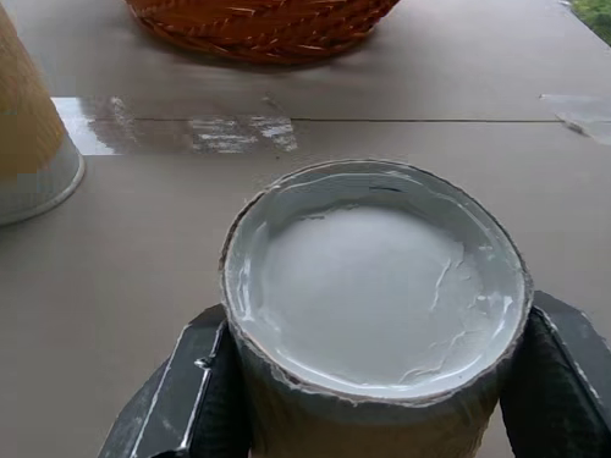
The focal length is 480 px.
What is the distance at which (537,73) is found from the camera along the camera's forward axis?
1.000ft

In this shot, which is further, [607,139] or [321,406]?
[607,139]

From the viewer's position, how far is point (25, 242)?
17.8cm

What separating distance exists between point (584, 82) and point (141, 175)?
0.273m

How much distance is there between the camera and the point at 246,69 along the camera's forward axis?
0.921 ft

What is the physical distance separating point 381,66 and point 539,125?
98 mm

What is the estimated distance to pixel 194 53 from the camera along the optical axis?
29.1 cm

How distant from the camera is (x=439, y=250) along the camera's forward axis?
8.5 centimetres

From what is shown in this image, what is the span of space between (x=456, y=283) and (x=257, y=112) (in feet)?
0.624

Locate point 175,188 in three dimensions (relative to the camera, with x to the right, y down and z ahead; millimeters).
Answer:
(-54, -17, 205)

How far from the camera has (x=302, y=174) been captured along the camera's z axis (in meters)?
0.092

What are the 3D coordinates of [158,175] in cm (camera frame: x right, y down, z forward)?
(-6.3, -2.3, 21.2)

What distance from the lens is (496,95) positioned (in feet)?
0.915

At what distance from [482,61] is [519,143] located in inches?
3.73

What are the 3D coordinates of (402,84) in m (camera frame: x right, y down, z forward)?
(0.056, -0.083, 0.280)

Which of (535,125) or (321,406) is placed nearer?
(321,406)

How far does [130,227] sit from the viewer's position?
18.5 centimetres

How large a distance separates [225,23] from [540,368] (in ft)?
0.843

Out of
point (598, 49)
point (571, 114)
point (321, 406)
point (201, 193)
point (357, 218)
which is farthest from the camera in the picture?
point (598, 49)

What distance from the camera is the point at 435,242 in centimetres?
8.7

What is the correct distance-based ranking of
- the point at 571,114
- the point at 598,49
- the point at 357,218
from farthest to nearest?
1. the point at 598,49
2. the point at 571,114
3. the point at 357,218

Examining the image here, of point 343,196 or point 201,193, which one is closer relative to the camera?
point 343,196

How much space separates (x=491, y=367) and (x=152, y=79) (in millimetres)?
248
